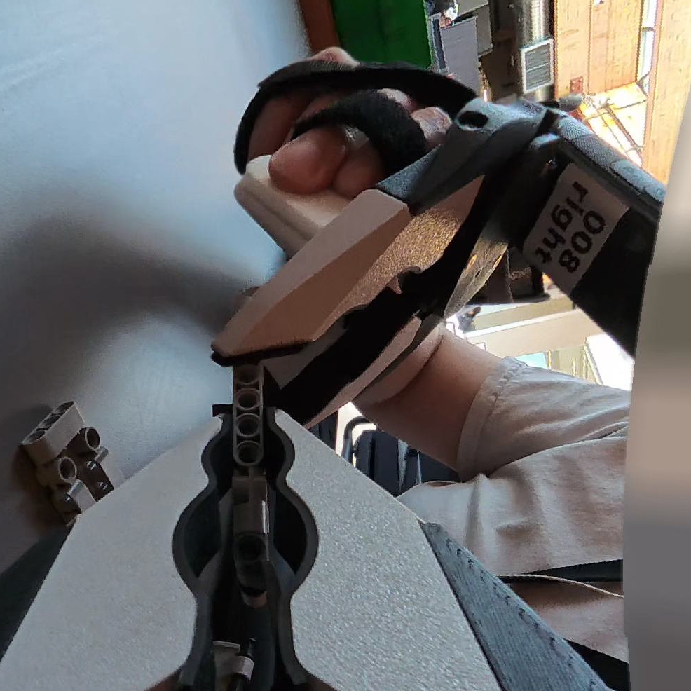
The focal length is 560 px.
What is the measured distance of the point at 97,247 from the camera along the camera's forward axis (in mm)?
200

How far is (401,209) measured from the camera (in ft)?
0.545

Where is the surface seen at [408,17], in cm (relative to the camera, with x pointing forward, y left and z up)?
(79.5, -6.1, 36.7)

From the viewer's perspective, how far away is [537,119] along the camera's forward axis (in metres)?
0.211

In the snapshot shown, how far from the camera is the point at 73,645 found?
63mm

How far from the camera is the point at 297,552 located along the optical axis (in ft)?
0.321

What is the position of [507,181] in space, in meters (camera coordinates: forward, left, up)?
(0.213, -0.050, 0.048)

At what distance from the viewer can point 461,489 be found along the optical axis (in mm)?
454

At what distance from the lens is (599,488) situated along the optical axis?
1.349ft

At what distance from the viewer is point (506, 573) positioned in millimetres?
371

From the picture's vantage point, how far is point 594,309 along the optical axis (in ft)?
0.804
